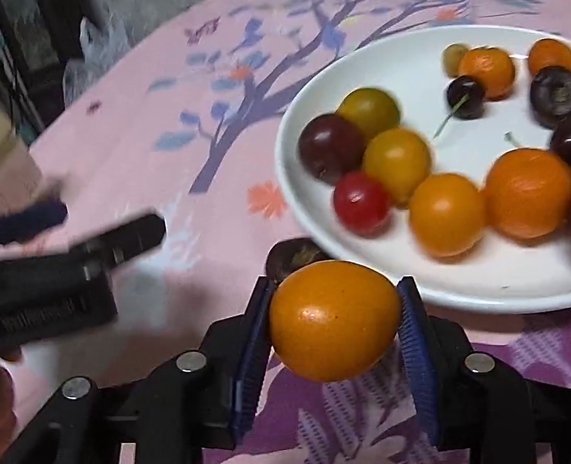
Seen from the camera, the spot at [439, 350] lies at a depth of 0.09 metres.
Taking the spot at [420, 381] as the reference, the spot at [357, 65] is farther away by 0.19 metres.
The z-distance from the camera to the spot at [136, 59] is 0.53 metres.
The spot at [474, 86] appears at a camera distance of 0.22 metres.
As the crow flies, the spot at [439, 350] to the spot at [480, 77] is 0.22 metres.
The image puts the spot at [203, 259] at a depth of 0.24 metres.
